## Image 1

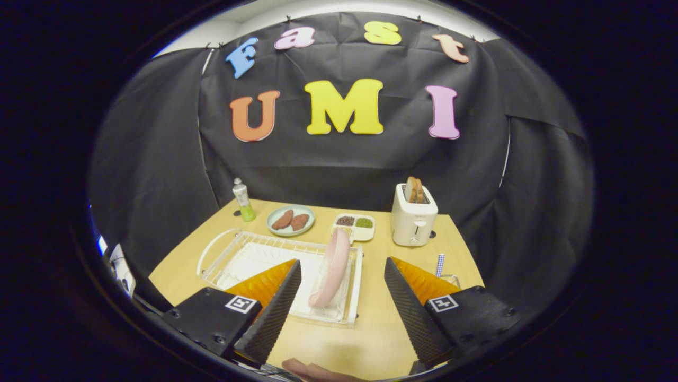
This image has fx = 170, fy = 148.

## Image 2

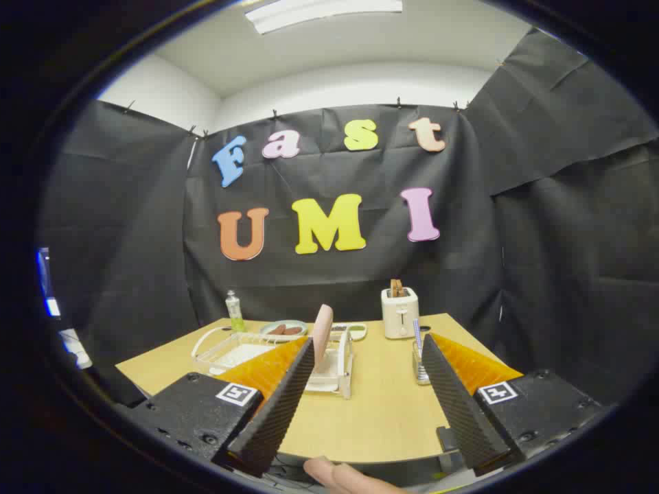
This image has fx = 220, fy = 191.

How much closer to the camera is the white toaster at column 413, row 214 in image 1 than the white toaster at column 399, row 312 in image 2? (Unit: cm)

19.0 cm.

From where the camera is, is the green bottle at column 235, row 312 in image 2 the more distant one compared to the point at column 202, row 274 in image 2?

No.

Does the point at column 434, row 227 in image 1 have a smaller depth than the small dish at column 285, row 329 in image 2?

Yes.

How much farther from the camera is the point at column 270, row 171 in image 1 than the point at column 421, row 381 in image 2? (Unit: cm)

47.2 cm.

